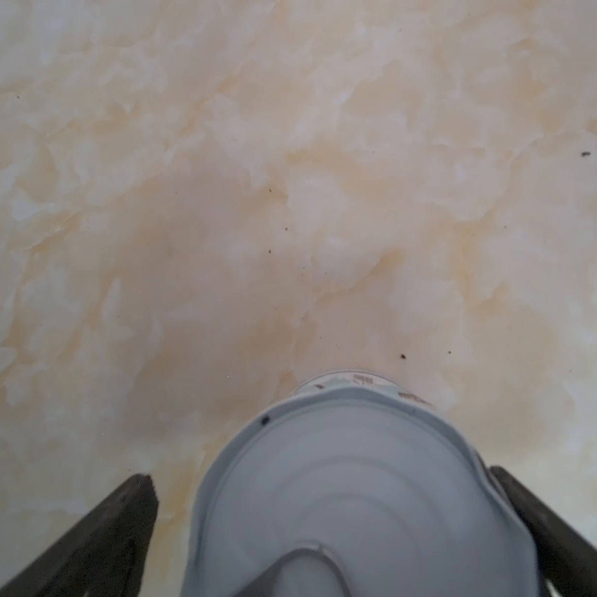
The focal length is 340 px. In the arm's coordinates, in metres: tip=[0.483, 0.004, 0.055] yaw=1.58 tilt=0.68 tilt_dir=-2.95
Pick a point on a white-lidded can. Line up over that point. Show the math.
White-lidded can: pixel (359, 511)
Going straight down, the gripper lands at: (311, 488)
Offset right in the image: about 0.013 m
Offset up in the image: about 0.002 m
Image right, in the arm's axes = (cos(yaw), sin(yaw)) = (cos(1.58), sin(1.58)) = (-0.009, 1.000)
Image up, in the arm's axes = (-sin(yaw), cos(yaw)) = (-1.000, -0.009)
Move = offset right * image right + offset up * image up = 0.013 * (-0.009, 1.000) + 0.002 * (-1.000, -0.009) = (-0.002, 0.013) m
Goal = tip + move = (0.483, 0.004) + (-0.002, 0.013) = (0.481, 0.017) m
Length of the move = sqrt((-0.002)^2 + 0.013^2) = 0.013 m
Already lined up (within 0.02 m)? 0.013 < 0.02, so yes
